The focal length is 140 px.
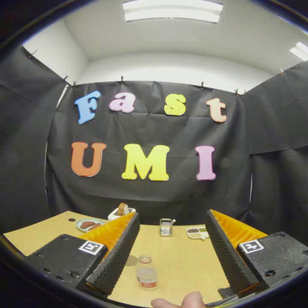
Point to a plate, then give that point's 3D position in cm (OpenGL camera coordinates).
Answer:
(88, 225), at (-42.7, -49.6, -69.9)

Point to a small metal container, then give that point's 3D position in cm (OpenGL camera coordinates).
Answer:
[165, 227], at (5.4, -48.0, -69.3)

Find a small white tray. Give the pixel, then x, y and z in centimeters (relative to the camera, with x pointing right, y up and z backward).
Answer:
(196, 232), at (23.2, -52.5, -66.2)

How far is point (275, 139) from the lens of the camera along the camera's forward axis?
2.438 ft

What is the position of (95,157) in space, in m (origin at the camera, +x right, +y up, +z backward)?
(-0.487, -0.030, -1.086)

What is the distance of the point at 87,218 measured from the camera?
0.843 meters

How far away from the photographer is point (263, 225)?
671 mm

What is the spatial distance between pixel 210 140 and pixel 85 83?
164.1 centimetres

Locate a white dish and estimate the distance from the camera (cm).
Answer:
(121, 211), 69.4 cm

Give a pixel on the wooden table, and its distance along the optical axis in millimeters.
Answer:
(184, 260), 409 millimeters

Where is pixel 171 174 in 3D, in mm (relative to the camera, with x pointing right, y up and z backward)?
(126, -172, -996)

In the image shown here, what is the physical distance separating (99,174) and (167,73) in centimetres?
137.9

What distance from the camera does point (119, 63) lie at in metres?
1.471

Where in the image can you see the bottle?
(146, 272)

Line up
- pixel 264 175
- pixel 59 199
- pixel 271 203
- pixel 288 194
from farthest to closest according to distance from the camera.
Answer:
1. pixel 59 199
2. pixel 264 175
3. pixel 271 203
4. pixel 288 194

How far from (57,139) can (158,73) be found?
4.417 ft

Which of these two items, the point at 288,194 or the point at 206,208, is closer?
the point at 288,194

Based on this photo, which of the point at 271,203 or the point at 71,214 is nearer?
the point at 271,203

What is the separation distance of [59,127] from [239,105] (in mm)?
1841

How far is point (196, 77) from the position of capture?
4.340 ft

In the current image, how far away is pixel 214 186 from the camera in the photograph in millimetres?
960

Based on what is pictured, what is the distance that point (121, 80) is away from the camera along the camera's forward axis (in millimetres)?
1285

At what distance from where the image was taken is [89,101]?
50.06 inches
